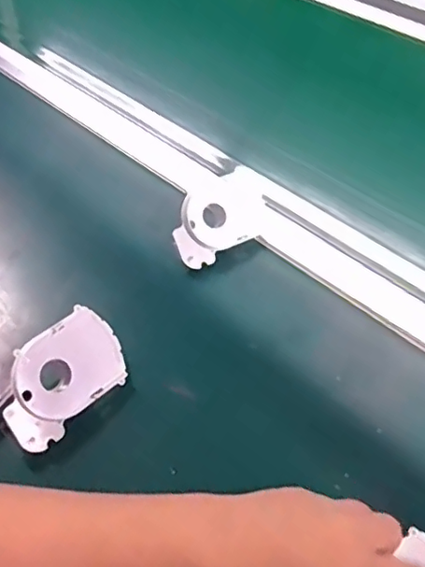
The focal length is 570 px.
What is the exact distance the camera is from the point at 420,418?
1.453 feet

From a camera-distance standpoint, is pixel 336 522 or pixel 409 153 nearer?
pixel 336 522

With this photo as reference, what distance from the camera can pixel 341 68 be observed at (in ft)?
5.916

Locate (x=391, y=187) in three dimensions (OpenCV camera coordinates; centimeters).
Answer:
(62.0, -33.6, 199.3)

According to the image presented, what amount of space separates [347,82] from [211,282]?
1521 mm

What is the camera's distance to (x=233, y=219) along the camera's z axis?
53.7 cm

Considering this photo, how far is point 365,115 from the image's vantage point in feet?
6.231

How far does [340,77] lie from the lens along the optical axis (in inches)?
71.40

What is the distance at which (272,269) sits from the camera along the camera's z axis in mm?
528

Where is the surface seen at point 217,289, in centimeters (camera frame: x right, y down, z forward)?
(0.4, 0.4, 51.5)

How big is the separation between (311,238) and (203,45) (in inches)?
52.50

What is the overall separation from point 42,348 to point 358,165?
1752 mm

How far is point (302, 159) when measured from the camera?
1.973 m

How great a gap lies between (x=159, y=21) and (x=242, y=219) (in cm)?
126.0

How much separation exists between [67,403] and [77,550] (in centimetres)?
13.0

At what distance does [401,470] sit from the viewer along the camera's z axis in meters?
0.425

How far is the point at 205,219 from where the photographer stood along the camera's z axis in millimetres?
533

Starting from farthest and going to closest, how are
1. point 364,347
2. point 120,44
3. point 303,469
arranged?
point 120,44
point 364,347
point 303,469

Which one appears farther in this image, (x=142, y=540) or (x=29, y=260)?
(x=29, y=260)

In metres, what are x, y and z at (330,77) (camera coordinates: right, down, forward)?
(0.381, -0.669, 1.813)

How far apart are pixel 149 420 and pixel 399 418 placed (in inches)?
7.33

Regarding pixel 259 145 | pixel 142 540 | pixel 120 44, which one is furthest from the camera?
pixel 259 145
